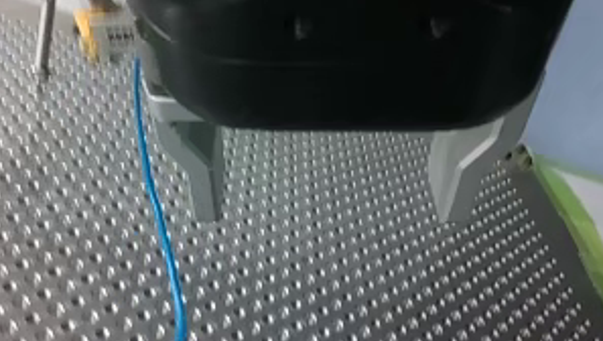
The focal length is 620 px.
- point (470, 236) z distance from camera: 0.593 metres
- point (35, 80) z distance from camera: 0.565 metres
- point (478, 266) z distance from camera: 0.554 metres
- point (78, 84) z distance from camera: 0.585 metres
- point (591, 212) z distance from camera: 0.741 metres
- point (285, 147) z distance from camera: 0.618 metres
